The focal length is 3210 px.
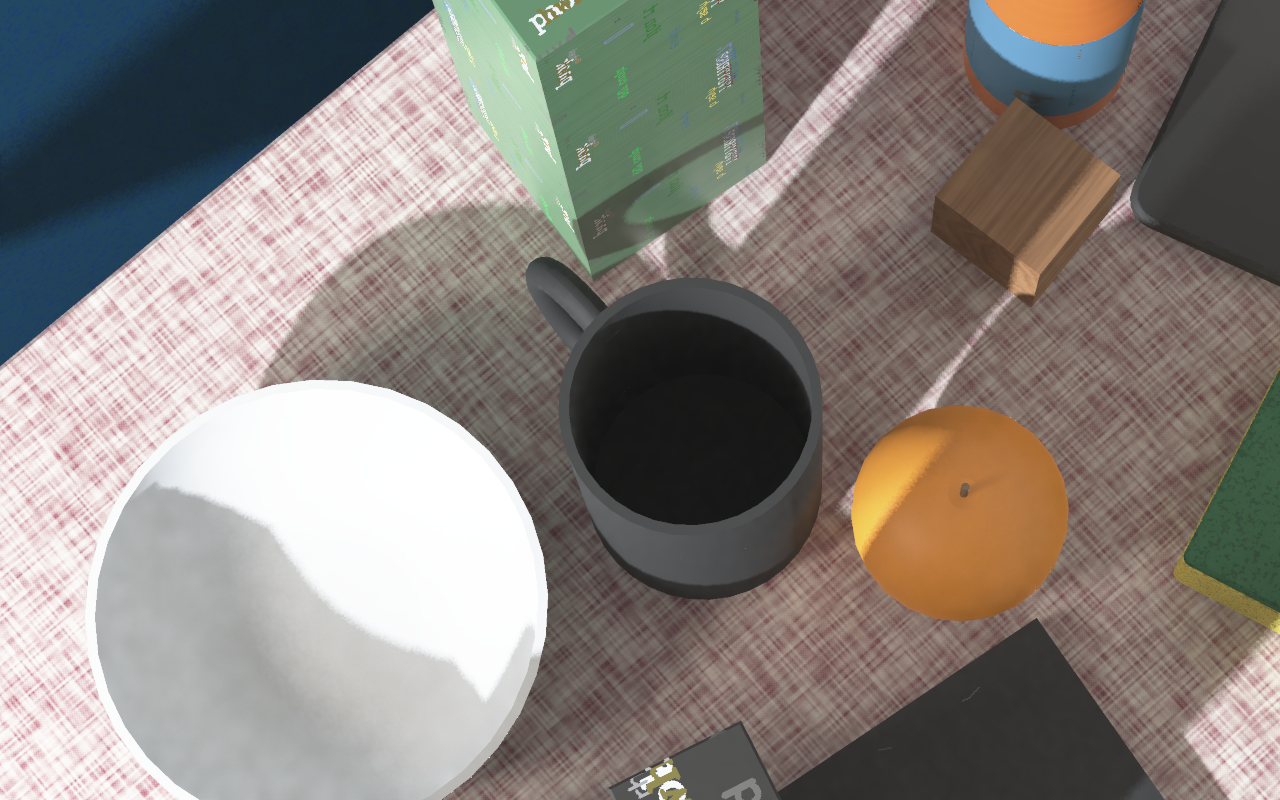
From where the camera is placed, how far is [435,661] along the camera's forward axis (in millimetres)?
1014

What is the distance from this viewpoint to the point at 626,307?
3.039 feet

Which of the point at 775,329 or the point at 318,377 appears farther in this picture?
the point at 318,377

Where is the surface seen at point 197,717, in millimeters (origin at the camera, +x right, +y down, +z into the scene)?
(-139, 99, 1005)

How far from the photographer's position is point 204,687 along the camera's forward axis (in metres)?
1.01

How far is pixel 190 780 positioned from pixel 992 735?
24.7 centimetres

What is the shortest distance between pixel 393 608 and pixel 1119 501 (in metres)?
0.23

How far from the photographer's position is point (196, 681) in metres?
1.01

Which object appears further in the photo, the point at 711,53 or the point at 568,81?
the point at 711,53

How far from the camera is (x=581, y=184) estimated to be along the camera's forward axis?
0.94 meters

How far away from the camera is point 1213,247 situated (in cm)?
102.7

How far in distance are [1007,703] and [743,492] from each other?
107 millimetres

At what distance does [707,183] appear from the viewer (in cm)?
102.6

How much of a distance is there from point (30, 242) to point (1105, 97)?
34.23 inches

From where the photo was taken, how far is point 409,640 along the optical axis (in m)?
1.02

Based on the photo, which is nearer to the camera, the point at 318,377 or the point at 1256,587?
the point at 1256,587

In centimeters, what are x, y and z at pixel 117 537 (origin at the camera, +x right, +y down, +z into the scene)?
(-16.1, 4.2, 99.2)

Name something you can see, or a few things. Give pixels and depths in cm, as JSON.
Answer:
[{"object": "block", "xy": [1023, 202], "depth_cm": 99.9}, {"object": "mug", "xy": [688, 428], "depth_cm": 102.7}]
